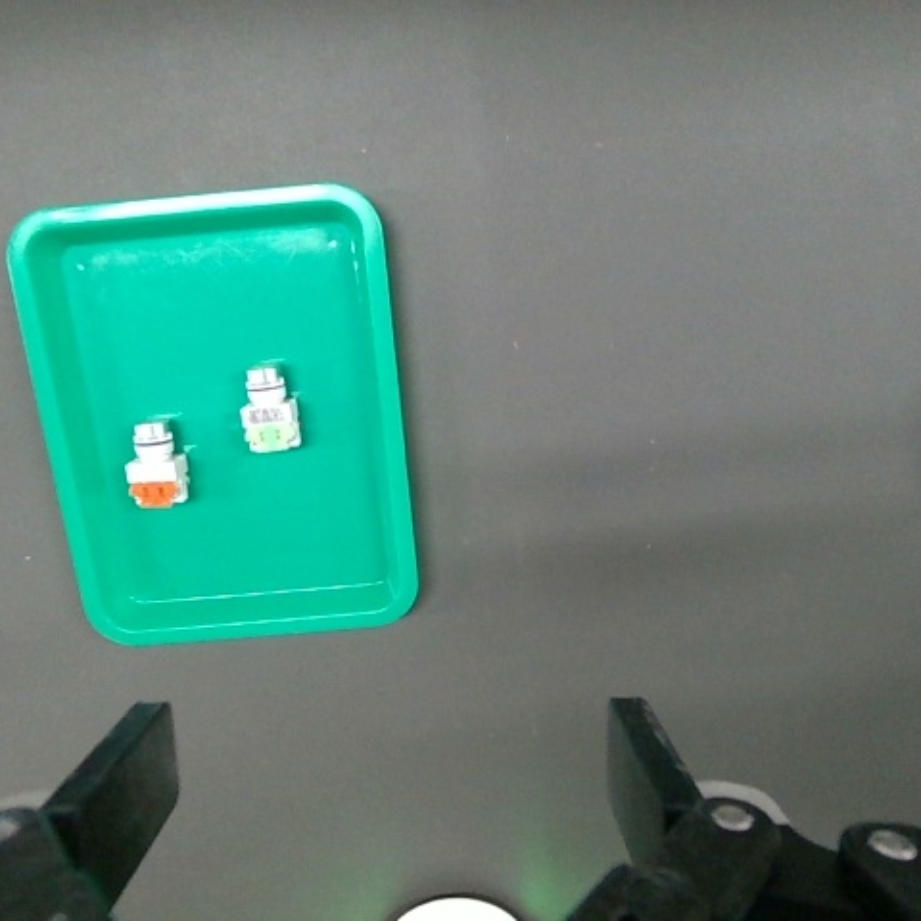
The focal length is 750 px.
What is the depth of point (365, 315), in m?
0.535
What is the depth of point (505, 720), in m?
0.641
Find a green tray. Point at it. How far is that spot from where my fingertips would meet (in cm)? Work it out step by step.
Where the fingertips would meet: at (394, 749), depth: about 16.4 cm
Green tray: at (152, 302), depth: about 54.7 cm
Ahead = object depth - fingertip depth = 54.7 - 16.4 = 38.3 cm
Right of the fingertips: about -20.3 cm
Down from the fingertips: about -18.5 cm
Distance = sqrt(ahead^2 + right^2 + down^2) = sqrt(38.3^2 + (-20.3)^2 + (-18.5)^2) = 47.1 cm
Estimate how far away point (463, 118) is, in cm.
52.0
